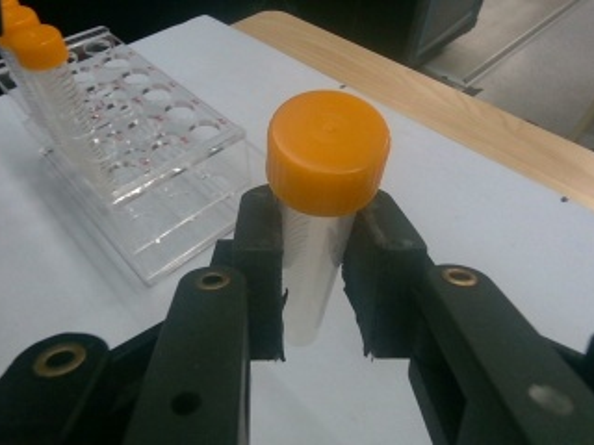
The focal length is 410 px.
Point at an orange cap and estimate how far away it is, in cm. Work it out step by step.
Pixel: (39, 47)
Edge pixels: (17, 59), (60, 37)
Size in the image = √((60 − 17)² + (59 − 37)²) = 48 px
Actual size ≈ 2.1 cm
Distance = focal length × actual size / size in the image = 410 × 2.1 / 48 = 17.9 cm
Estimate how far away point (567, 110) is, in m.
1.543
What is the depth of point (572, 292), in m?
0.236
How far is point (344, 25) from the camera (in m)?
1.395
